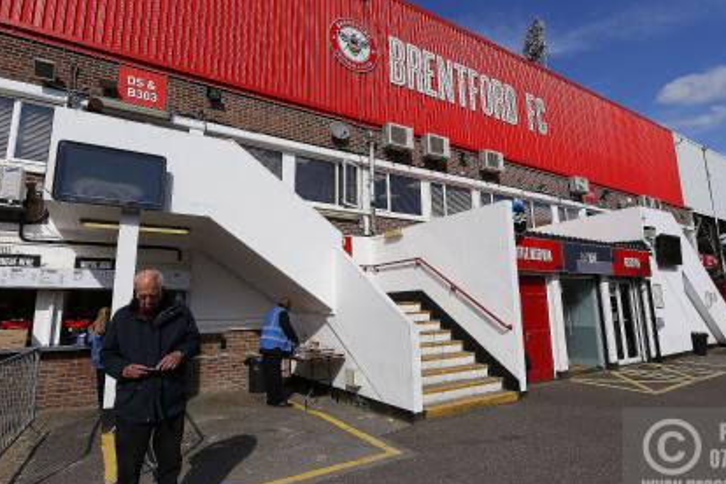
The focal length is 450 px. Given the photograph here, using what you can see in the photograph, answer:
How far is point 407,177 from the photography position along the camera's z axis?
13435 mm

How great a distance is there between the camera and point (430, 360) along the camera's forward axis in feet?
26.6

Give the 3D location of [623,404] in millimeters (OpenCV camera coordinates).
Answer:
(4226, 2619, 7151)

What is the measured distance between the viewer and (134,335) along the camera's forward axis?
355cm

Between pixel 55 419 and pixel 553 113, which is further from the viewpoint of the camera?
pixel 553 113

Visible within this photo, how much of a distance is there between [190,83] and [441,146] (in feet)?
23.7

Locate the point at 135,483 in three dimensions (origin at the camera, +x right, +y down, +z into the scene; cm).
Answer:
(-167, 178, 341)

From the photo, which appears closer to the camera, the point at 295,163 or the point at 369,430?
the point at 369,430

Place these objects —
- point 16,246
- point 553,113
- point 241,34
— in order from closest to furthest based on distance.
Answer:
point 16,246, point 241,34, point 553,113

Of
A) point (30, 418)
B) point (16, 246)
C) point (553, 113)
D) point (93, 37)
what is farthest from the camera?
point (553, 113)

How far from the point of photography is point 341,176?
12117 millimetres

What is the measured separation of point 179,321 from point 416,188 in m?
10.6

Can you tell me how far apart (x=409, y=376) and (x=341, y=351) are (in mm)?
2003

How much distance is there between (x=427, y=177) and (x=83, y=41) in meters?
9.11

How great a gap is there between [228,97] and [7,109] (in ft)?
13.8

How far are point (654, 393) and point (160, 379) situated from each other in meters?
8.34

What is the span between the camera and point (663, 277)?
42.6ft

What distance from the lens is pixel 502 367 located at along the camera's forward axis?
26.4 feet

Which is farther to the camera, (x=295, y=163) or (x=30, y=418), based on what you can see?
(x=295, y=163)

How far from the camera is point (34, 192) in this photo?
827 cm

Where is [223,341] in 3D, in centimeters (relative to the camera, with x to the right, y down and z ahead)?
(-281, 201, 927)

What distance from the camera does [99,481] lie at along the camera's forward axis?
475 cm

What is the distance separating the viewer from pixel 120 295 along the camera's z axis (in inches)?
271
